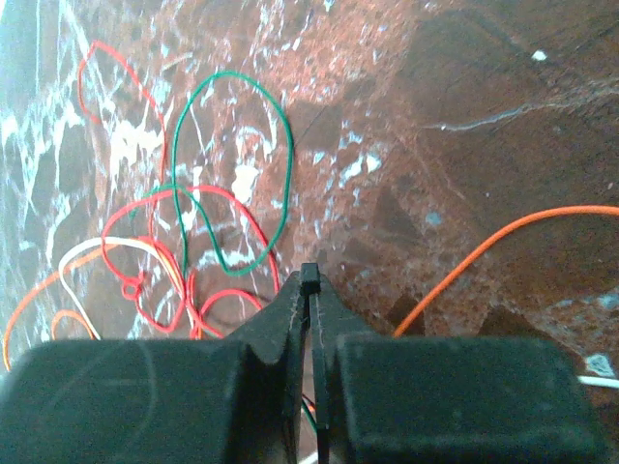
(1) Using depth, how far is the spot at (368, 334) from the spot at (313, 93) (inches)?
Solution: 4.1
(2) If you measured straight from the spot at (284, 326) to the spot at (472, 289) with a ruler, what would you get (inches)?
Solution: 2.4
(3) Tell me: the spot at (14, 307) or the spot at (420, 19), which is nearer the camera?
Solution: spot at (420, 19)
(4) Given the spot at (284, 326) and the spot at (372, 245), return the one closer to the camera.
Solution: spot at (284, 326)
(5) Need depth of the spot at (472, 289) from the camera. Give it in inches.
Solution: 4.5
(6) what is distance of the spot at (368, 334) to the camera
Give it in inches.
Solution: 3.3
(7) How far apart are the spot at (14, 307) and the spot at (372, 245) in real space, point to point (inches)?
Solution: 19.6
